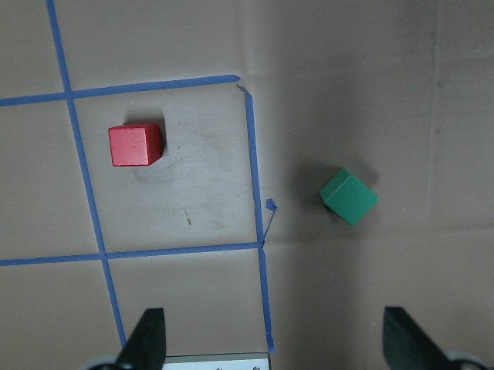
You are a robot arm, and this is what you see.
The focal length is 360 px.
The physical width of the red block comes out to 6 cm.
The distance from the camera to the red block is 42 cm.
